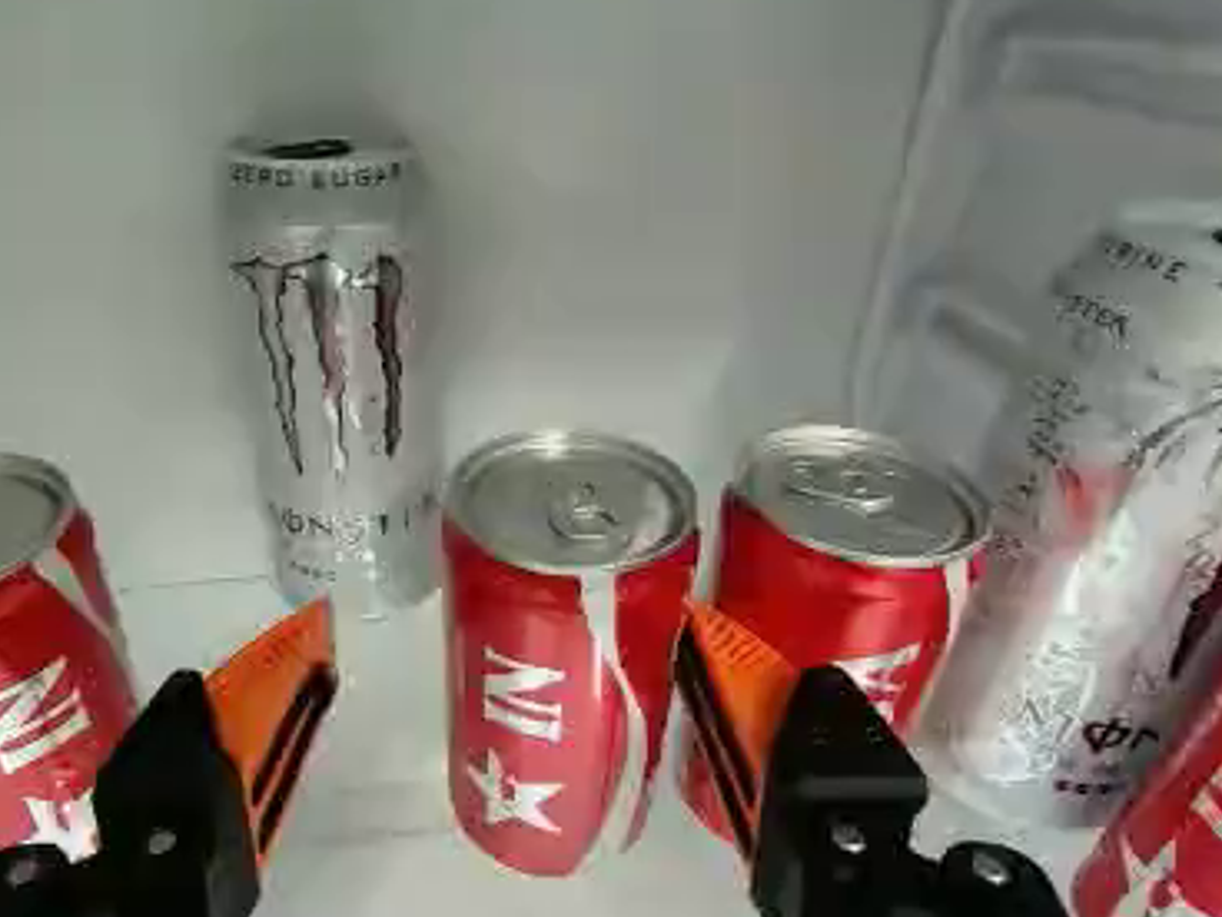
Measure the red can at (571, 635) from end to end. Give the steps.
Actual size ≈ 10.8 cm
Endpoints: (571, 433), (571, 872)
Size in the image = 872 - 433 = 439 px
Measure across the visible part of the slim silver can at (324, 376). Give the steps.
Actual size ≈ 5.3 cm
Endpoints: (257, 382), (432, 369)
Size in the image = √((432 - 257)² + (382 - 369)²) = 175 px
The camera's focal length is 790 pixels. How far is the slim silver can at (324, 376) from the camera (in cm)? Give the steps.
Distance = focal length × actual size / size in the image = 790 × 5.3 / 175 = 23.9 cm
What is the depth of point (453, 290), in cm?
28.7
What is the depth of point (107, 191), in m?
0.253
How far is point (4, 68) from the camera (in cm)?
23.2
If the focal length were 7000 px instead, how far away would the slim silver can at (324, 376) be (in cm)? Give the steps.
Distance = focal length × actual size / size in the image = 7000 × 5.3 / 175 = 212.0 cm
